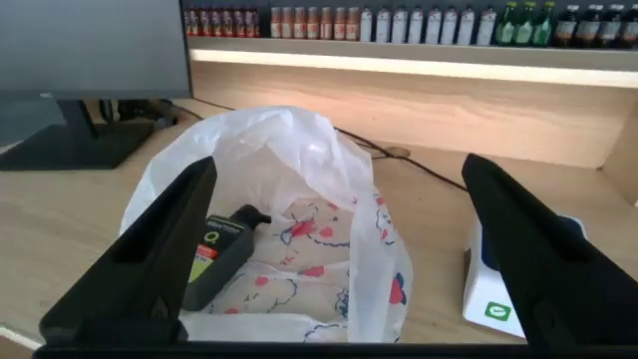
Estimate the true distance between the bag at pixel (298, 159) and the point at (90, 308).
=> ~339mm
checking depth order, the black bottle at pixel (224, 253) or the bag at pixel (298, 159) nearer the camera?
=> The black bottle
Find the depth of the point at (51, 217).
=> ~460mm
